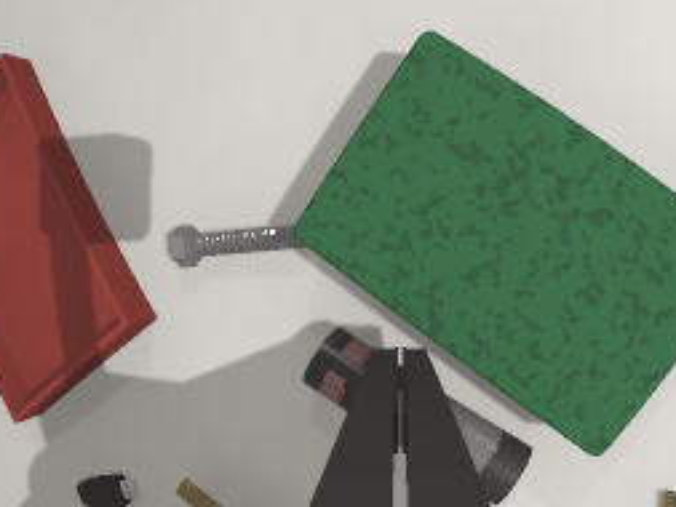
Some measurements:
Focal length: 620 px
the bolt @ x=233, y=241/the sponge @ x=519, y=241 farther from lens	bolt
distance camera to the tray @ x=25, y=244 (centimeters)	24.0
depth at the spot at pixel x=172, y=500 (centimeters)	22.5
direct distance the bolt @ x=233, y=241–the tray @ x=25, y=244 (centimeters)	10.8
